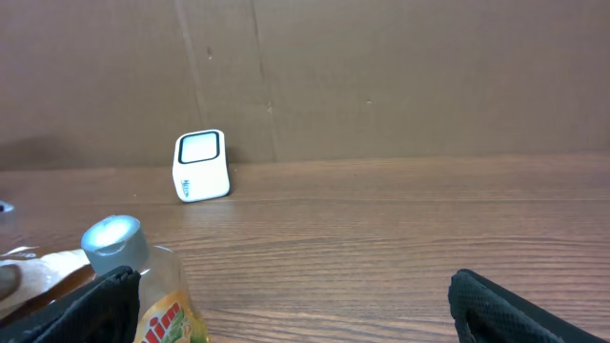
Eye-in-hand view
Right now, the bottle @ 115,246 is 130 millimeters from the gripper tips.
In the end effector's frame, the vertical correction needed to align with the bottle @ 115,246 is 39 millimeters down.
